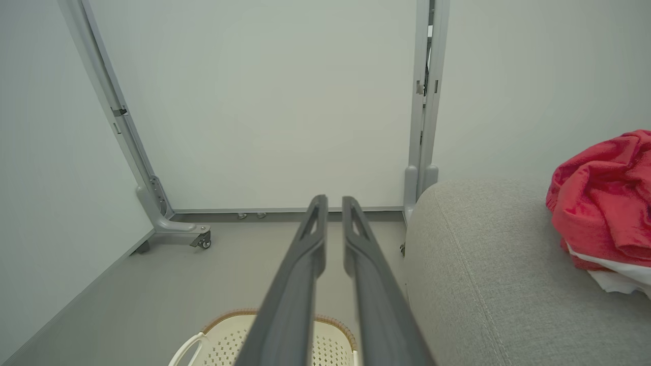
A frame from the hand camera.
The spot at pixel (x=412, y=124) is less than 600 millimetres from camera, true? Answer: no
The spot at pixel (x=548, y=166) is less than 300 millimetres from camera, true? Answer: no
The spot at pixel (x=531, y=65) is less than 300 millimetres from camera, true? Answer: no
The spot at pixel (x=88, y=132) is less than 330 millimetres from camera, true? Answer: no
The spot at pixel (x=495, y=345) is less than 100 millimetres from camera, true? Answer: no
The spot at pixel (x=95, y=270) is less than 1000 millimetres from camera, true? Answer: yes
